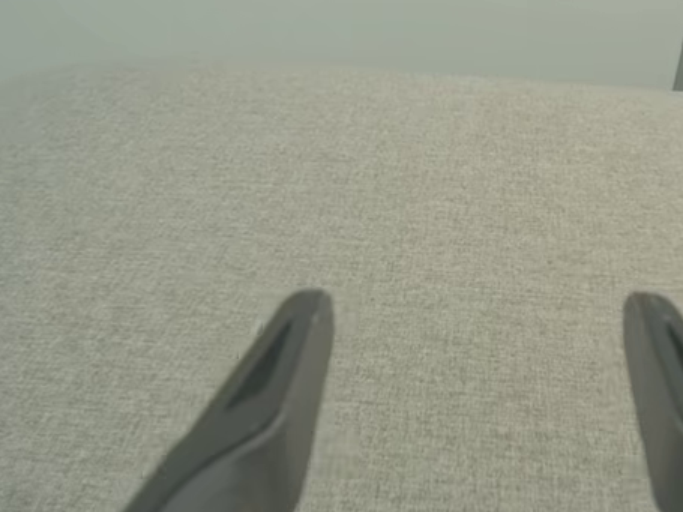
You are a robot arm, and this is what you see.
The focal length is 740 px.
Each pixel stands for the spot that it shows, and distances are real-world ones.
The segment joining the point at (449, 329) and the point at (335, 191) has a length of 4.0 in.
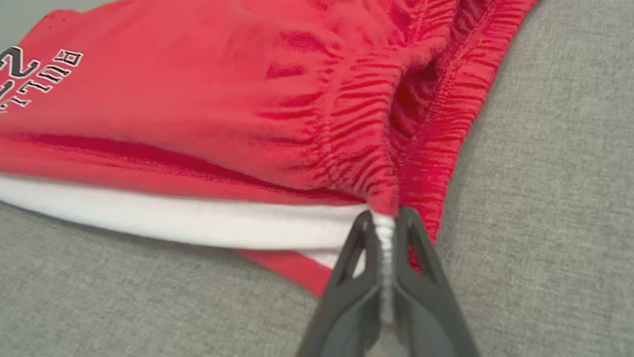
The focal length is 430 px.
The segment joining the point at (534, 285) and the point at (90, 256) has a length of 6.3 in.
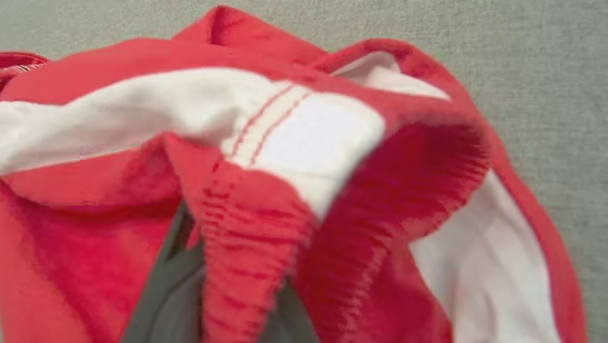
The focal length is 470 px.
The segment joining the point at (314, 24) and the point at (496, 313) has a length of 6.3 in.
